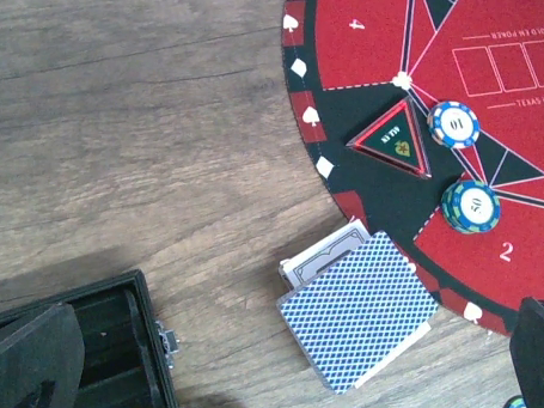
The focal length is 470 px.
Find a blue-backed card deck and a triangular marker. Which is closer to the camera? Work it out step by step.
Blue-backed card deck: pixel (367, 308), depth ≈ 29.3 cm
Triangular marker: pixel (391, 140), depth ≈ 36.8 cm
Compare the depths: 29.3 < 36.8
Answer: blue-backed card deck
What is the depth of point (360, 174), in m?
0.36
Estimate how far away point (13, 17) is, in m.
0.35
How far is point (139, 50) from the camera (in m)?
0.36
